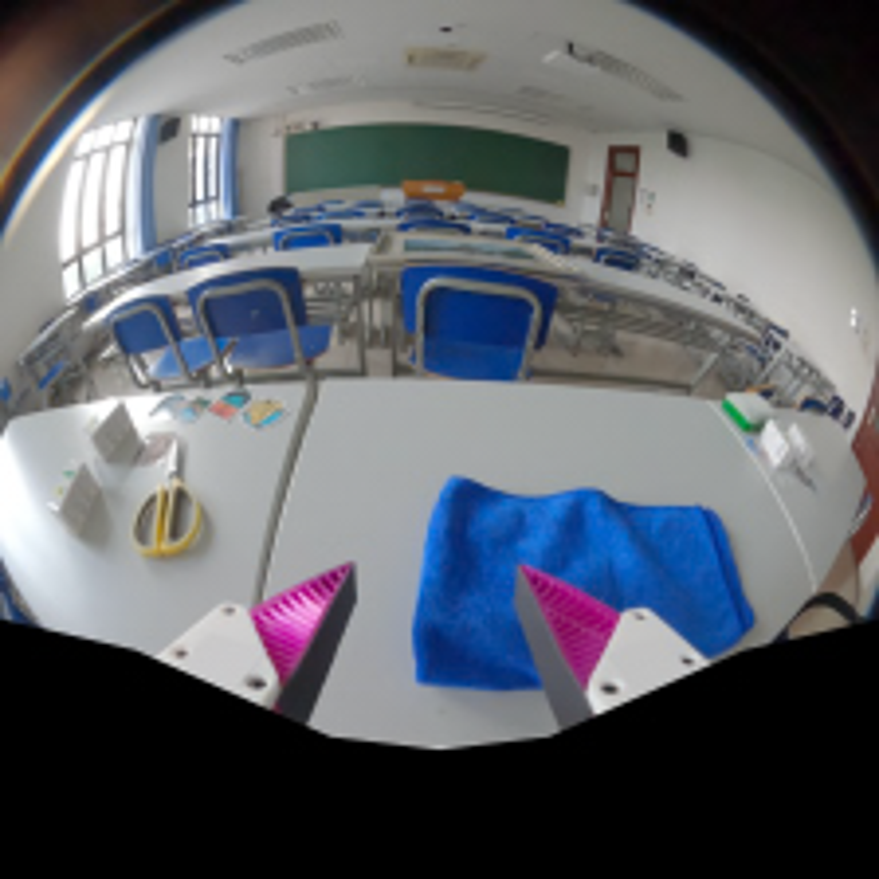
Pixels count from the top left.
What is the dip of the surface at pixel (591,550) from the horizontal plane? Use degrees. about 4 deg
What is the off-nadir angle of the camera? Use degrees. about 48 deg
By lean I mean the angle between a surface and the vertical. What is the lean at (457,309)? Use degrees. about 10 deg
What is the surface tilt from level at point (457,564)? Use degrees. about 17 deg
